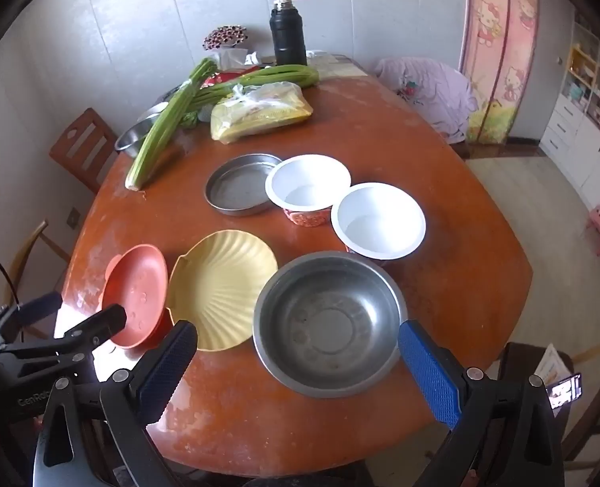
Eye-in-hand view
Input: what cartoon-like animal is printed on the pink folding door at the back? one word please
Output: cat
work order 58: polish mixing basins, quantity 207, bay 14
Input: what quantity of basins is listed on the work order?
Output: 207 basins
Input: The yellow shell plate located at column 220, row 290 to the flat steel pan located at column 240, row 189, how far (inches)?
Output: Approx. 7.1 inches
Input: the depth at the pink bear-shaped plate located at column 139, row 298 (inches)?
Output: Approx. 11.5 inches
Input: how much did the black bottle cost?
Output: i can't tell its price from a photo.
Input: Give me the depth of the spot at column 384, row 386. [inches]
Output: Approx. 8.3 inches
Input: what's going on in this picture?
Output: a robot's grippers are reaching over a reddish-brown wooden table with bowls, plates and some green stalky vegetables on it.
